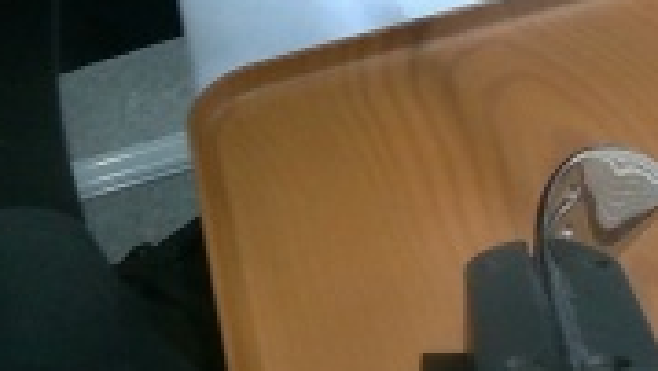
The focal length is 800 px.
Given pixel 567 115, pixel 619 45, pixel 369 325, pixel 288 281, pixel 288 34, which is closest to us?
pixel 369 325

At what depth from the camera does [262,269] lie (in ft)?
0.991

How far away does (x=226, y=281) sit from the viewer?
293 mm

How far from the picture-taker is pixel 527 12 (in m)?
0.383

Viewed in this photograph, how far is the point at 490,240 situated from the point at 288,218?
0.265ft

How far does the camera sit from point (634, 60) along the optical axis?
1.135 ft

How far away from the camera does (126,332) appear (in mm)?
287

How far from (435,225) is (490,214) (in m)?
0.021

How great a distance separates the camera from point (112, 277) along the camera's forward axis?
1.037 feet

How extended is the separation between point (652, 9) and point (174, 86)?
157.0cm

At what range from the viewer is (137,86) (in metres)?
1.878

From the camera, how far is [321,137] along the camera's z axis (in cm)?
35.0

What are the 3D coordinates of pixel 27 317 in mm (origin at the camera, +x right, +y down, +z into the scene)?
(-96, 44, 275)

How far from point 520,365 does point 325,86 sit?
11.87 inches

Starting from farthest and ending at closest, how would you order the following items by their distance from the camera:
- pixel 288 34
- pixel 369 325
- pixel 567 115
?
pixel 288 34, pixel 567 115, pixel 369 325

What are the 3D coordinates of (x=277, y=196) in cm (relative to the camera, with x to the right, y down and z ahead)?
(-1.9, 0.5, 32.9)

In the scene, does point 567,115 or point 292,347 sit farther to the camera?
point 567,115

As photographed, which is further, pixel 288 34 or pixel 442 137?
pixel 288 34

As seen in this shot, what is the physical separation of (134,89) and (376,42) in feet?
5.117

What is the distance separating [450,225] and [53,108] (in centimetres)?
31.2

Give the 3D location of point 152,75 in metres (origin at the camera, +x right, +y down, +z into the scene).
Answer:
(-0.380, -0.240, 1.901)

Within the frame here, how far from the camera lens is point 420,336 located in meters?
0.265

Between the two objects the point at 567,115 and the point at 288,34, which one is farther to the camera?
the point at 288,34
